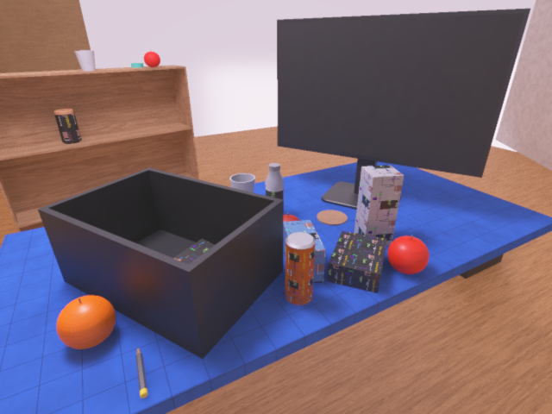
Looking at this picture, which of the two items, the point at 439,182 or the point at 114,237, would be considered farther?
the point at 439,182

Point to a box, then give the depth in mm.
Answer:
(357, 261), 666 mm

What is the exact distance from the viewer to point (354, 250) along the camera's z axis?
2.303 feet

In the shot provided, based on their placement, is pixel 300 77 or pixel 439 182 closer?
pixel 300 77

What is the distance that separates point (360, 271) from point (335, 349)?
3.526 ft

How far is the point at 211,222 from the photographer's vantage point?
2.494 ft

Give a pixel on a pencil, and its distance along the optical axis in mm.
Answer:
[141, 374], 485 mm

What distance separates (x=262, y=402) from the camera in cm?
133.5

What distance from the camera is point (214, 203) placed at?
2.394 ft

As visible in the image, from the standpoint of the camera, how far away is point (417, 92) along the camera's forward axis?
33.40 inches

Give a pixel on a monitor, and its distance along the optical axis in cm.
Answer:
[396, 88], 86.9 cm

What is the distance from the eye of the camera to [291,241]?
0.58 meters

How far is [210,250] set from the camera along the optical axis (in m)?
0.49

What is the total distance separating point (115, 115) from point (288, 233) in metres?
1.35

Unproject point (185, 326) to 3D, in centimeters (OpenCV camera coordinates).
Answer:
(-14.0, 18.3, 50.7)

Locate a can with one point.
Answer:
(299,267)

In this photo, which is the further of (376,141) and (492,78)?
(376,141)

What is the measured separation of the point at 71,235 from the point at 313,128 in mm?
718

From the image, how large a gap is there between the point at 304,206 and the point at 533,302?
1665mm

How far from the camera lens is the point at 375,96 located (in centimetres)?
90.2

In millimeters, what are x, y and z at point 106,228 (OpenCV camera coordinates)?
(-378, 49, 738)
